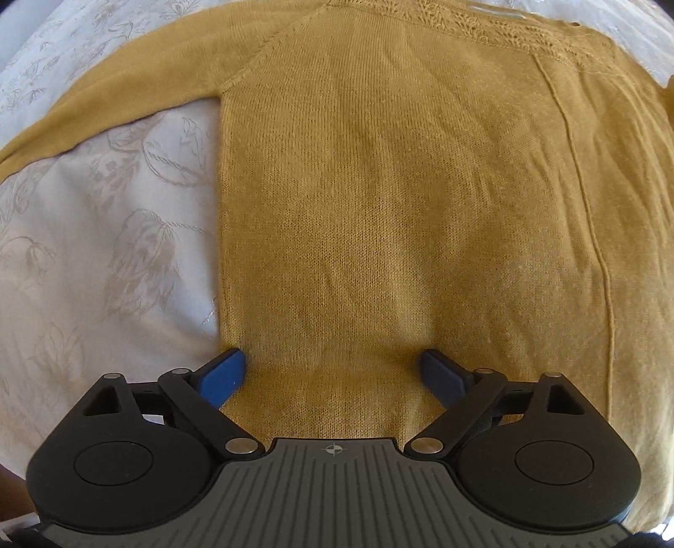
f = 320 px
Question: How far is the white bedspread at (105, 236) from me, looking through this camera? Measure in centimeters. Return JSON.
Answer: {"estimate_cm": 15.1}

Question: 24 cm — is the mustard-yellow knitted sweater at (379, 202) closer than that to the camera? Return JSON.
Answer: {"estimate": true}

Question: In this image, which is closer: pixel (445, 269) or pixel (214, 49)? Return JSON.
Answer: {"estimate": "pixel (445, 269)"}

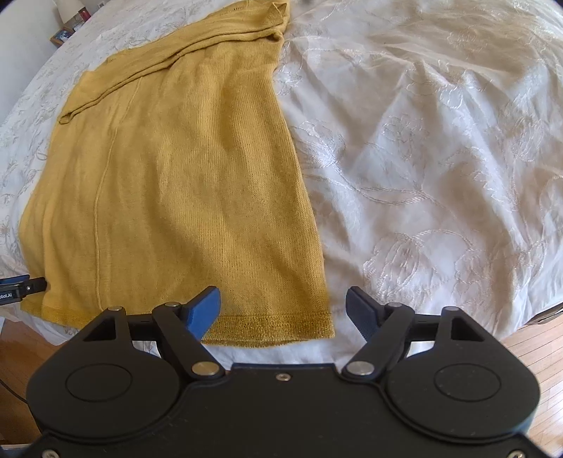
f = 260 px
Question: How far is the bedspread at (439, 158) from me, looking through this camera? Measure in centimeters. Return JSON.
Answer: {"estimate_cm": 15.8}

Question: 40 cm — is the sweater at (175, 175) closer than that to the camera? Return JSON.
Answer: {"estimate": true}

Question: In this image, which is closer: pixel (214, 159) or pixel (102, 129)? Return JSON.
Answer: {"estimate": "pixel (214, 159)"}

